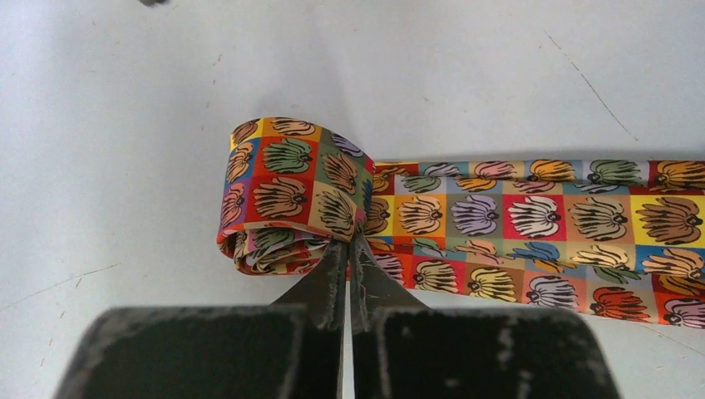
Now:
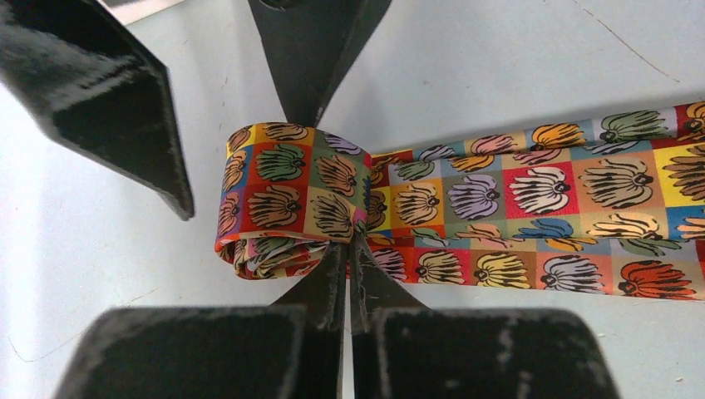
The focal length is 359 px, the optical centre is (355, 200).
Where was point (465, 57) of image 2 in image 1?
[465, 84]
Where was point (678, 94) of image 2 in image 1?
[636, 150]
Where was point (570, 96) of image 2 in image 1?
[552, 136]
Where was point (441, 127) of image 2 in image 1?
[437, 144]
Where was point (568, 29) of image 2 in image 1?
[557, 77]
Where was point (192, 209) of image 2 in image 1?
moved
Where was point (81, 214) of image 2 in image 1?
[25, 173]
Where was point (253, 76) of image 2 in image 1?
[250, 59]
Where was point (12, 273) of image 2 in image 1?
out of view
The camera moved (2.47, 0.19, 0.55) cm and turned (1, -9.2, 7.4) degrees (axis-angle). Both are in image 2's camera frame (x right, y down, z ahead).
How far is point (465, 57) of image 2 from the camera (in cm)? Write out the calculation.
Match in image 1: (465, 84)
Lens distortion: small
Corrected for the turn = (465, 84) rotated by (-1, 9.2, -7.4) degrees = (514, 66)
Parallax in x = 514 - 465 = 49 px
Pixels from centre = 514 - 355 = 159 px
Depth = (focal length * move right - pixels from centre * move ahead) / parallax = (359 * 2.47 - 159 * 0.55) / 49 = (886.73 - 87.45) / 49 = 799.28 / 49 = 16.3 cm
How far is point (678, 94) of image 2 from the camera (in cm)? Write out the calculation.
Match in image 1: (636, 150)
Lens distortion: small
Corrected for the turn = (636, 150) rotated by (-1, 9.2, -7.4) degrees = (731, 104)
Parallax in x = 731 - 678 = 53 px
Pixels from centre = 731 - 355 = 376 px
Depth = (focal length * move right - pixels from centre * move ahead) / parallax = (359 * 2.47 - 376 * 0.55) / 53 = (886.73 - 206.8) / 53 = 679.93 / 53 = 12.8 cm
